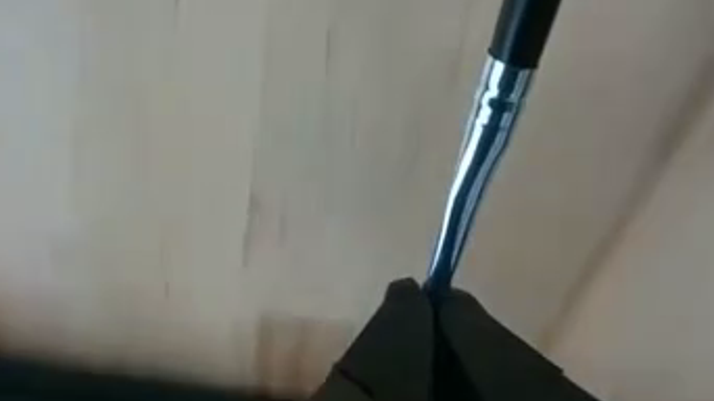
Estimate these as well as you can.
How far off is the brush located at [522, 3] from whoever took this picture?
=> 3.3 in
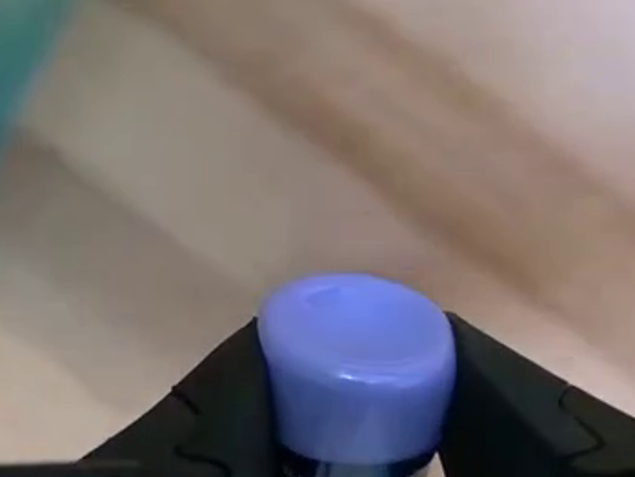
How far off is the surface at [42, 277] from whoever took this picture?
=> 4.9 in
